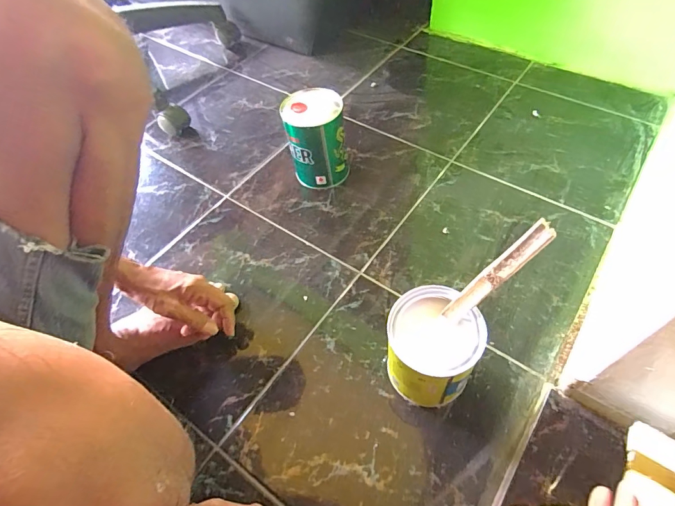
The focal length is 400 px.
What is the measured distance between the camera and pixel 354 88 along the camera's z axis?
911 millimetres

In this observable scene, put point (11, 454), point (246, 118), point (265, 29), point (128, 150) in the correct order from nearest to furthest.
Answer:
point (11, 454) < point (128, 150) < point (246, 118) < point (265, 29)

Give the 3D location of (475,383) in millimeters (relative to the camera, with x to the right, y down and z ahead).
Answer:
(179, 168, 504)

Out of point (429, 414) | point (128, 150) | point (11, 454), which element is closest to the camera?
point (11, 454)

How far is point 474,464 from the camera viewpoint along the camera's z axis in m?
0.454

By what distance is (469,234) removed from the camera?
2.114 feet

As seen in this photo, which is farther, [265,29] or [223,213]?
[265,29]

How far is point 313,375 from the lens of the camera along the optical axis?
1.762 feet

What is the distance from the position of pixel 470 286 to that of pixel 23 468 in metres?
0.391

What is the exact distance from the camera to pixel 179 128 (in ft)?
2.758

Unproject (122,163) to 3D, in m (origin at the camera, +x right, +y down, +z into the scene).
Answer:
(-0.180, -0.076, 0.352)

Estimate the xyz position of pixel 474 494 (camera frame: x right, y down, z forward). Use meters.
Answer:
(0.154, 0.272, 0.439)

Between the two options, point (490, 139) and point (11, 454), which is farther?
point (490, 139)

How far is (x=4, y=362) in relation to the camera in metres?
0.119

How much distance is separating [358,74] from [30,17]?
2.525ft

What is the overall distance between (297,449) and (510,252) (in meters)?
0.338

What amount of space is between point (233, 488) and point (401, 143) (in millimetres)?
631

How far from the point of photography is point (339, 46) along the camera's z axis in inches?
40.47

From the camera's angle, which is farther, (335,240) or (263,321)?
(335,240)

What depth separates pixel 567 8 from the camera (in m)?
1.033

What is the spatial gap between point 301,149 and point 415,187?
0.687ft

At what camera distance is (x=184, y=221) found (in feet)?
2.392

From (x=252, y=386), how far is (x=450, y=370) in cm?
27.1
